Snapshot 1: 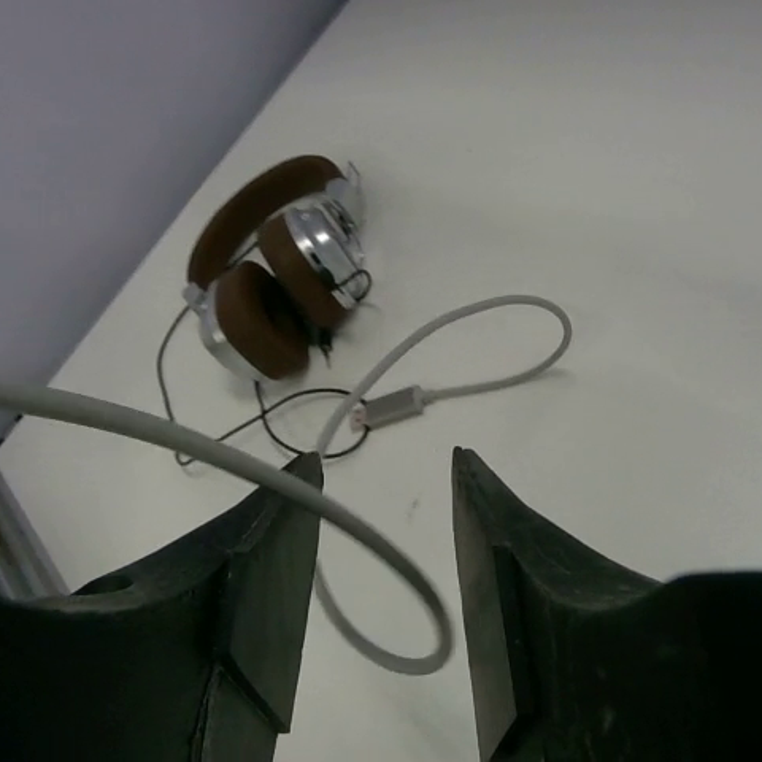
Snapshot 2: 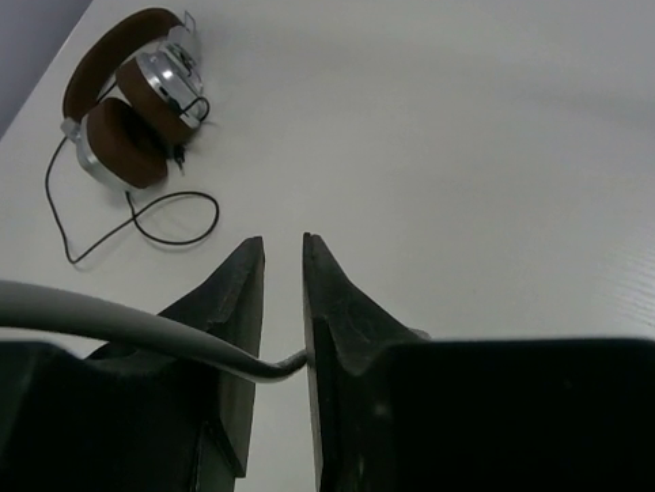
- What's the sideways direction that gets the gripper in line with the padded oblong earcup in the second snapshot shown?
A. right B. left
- B
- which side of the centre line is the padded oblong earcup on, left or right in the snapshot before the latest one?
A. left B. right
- A
